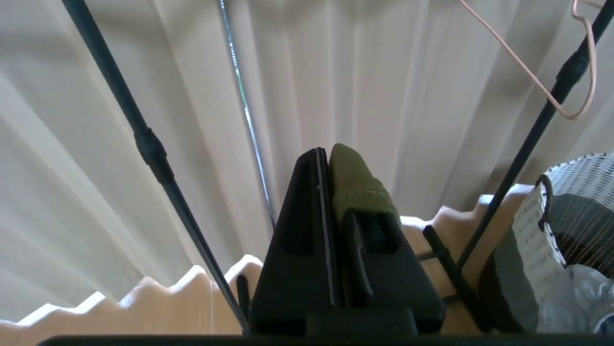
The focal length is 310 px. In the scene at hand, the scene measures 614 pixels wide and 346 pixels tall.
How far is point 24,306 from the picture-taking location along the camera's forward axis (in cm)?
108.0

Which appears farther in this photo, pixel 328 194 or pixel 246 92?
pixel 246 92

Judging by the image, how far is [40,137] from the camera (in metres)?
0.651

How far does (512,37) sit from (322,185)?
0.884 m

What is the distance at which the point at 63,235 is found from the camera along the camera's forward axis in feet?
2.884

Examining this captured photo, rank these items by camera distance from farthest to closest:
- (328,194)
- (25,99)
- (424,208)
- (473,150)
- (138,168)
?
(424,208) > (473,150) > (138,168) > (25,99) > (328,194)

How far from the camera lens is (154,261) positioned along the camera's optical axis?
104.8cm

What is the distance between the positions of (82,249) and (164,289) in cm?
34.5

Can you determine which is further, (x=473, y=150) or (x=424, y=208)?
(x=424, y=208)

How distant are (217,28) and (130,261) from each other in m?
0.905

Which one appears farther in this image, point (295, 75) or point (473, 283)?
point (473, 283)

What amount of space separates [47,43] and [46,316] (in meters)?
1.078

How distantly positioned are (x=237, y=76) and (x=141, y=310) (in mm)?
973

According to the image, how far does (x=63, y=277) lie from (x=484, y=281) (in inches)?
54.29

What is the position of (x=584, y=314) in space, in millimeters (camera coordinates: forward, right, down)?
(578, 511, 264)

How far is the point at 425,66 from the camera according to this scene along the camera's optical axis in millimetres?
782

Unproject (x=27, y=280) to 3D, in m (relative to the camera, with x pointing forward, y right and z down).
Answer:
(0.970, -0.868, 0.340)

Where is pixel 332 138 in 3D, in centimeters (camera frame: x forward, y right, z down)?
(83.0, 6.9, -8.6)

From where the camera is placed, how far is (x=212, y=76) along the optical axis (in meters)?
0.647

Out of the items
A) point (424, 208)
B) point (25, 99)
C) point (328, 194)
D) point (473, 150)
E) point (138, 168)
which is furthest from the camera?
point (424, 208)

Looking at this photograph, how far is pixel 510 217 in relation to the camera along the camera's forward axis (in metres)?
1.249

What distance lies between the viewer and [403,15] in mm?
658

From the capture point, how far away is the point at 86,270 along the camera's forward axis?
99.4 cm
